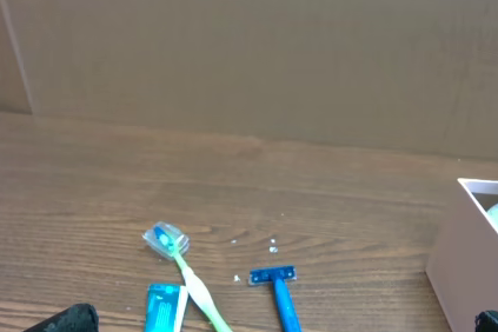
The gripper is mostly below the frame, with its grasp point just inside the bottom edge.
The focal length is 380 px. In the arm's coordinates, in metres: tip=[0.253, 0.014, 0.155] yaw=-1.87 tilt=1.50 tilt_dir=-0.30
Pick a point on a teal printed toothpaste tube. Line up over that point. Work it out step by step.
Teal printed toothpaste tube: at (167, 294)
Where the gripper would land: below the image
Error right in the image: about -0.081 m
Error up in the image: about 0.154 m
Image right, in the arm's axes = (cos(yaw), sin(yaw)) = (cos(-1.87), sin(-1.87)) = (-0.295, -0.956)
Image up, in the arm's axes = (-sin(yaw), cos(yaw)) = (0.956, -0.295)
Move = error right * image right + error up * image up = -0.081 * (-0.295, -0.956) + 0.154 * (0.956, -0.295) = (0.171, 0.032) m
Goal = tip + move = (0.253, 0.014) + (0.171, 0.032) = (0.424, 0.046) m
Distance to move = sqrt(0.171^2 + 0.032^2) = 0.174 m
Lined up to begin with (within 0.02 m)? 0.174 >= 0.02, so no
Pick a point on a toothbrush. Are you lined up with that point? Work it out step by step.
Toothbrush: at (165, 238)
Where the gripper would land: below the image
Error right in the image: about -0.099 m
Error up in the image: about 0.213 m
Image right, in the arm's axes = (cos(yaw), sin(yaw)) = (cos(-1.87), sin(-1.87)) = (-0.295, -0.956)
Image up, in the arm's axes = (-sin(yaw), cos(yaw)) = (0.956, -0.295)
Move = error right * image right + error up * image up = -0.099 * (-0.295, -0.956) + 0.213 * (0.956, -0.295) = (0.233, 0.032) m
Goal = tip + move = (0.253, 0.014) + (0.233, 0.032) = (0.486, 0.046) m
Distance to move = sqrt(0.233^2 + 0.032^2) = 0.235 m
Lined up (within 0.02 m)? 0.235 >= 0.02, so no
